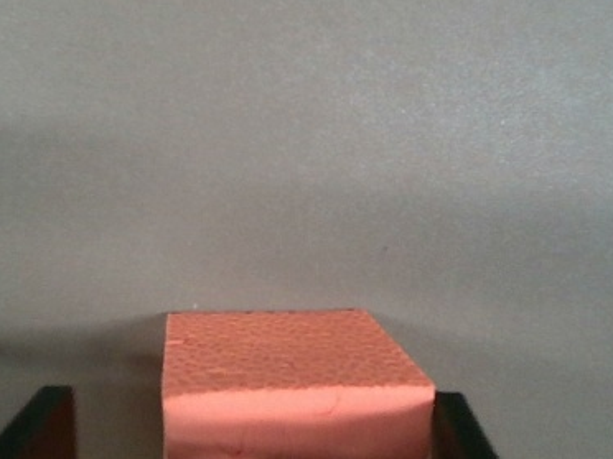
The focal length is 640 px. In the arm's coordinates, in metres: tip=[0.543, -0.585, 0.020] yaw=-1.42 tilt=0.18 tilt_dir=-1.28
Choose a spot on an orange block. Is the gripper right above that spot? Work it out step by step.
Orange block: at (285, 438)
Going straight down, the gripper lands at: (253, 430)
Error right in the picture ≈ 0.003 m
Error up in the picture ≈ 0.012 m
Picture right, in the arm's axes = (cos(yaw), sin(yaw)) = (cos(-1.42), sin(-1.42)) = (0.150, -0.989)
Picture up, in the arm's axes = (-sin(yaw), cos(yaw)) = (0.989, 0.150)
Move = error right × picture right + error up × picture up = 0.003 × (0.150, -0.989) + 0.012 × (0.989, 0.150) = (0.012, -0.001) m
Target = tip + move = (0.543, -0.585) + (0.012, -0.001) = (0.555, -0.586) m
Length of the move = √(0.012² + (-0.001)²) = 0.012 m
Lined up (within 0.02 m)? 0.012 < 0.02, so yes
